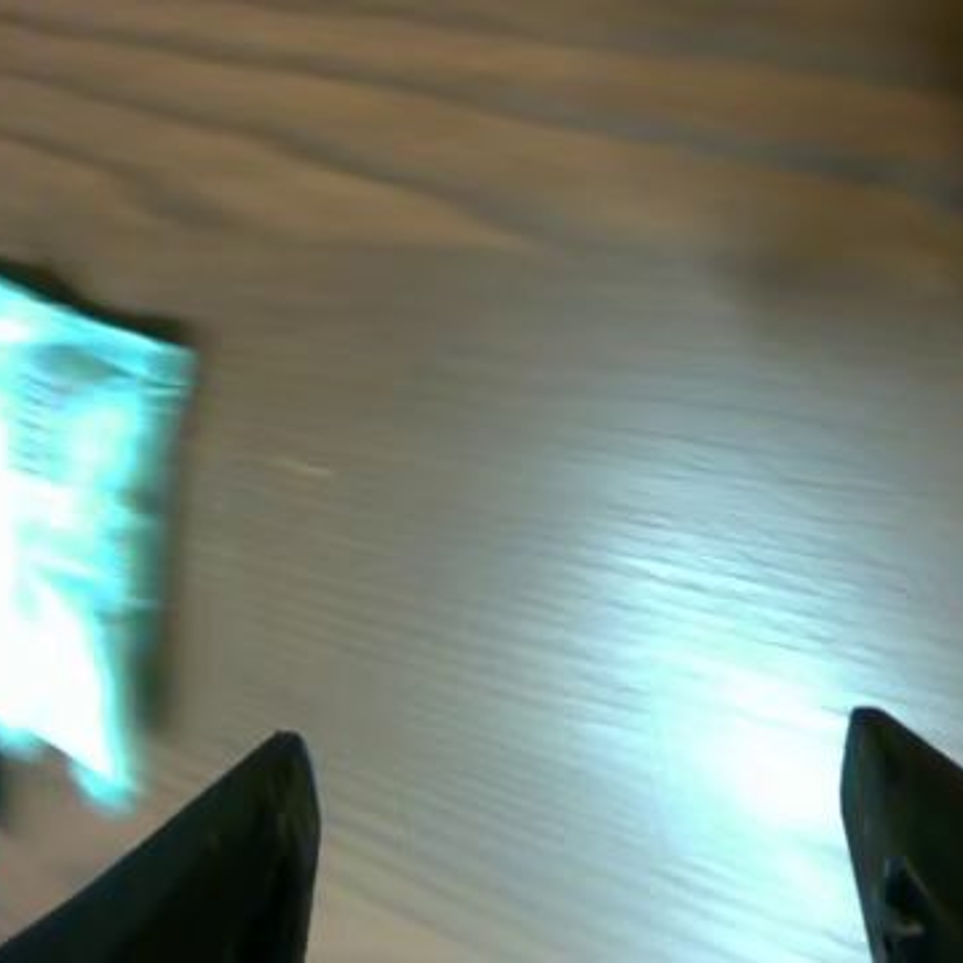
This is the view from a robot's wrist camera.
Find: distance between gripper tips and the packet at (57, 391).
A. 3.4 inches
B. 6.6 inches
B.
